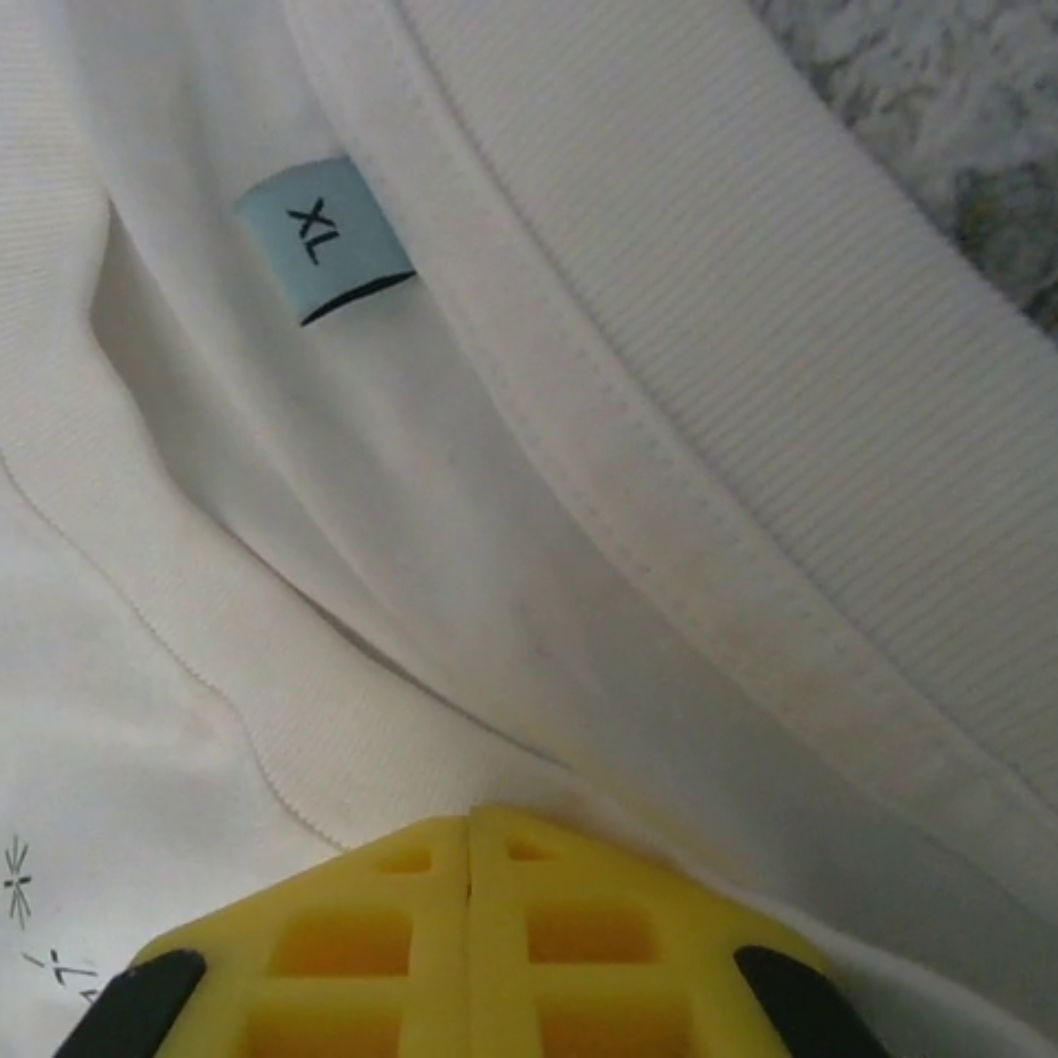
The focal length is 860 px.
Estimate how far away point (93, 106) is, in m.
0.098
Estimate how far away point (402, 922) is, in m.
0.071
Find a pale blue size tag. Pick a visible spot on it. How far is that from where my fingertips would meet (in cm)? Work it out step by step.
Where the fingertips would meet: pixel (468, 855), depth ≈ 9.3 cm
Pale blue size tag: pixel (331, 247), depth ≈ 8.4 cm
Forward = object depth - fingertip depth = 8.4 - 9.3 = -0.9 cm
Right of the fingertips ≈ -1.3 cm
Down from the fingertips ≈ -6.3 cm
Distance = √(forward² + right² + down²) = √((-0.9)² + (-1.3)² + (-6.3)²) = 6.5 cm
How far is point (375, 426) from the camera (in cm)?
9.0
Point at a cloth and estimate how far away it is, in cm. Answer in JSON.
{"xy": [164, 594], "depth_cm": 10.9}
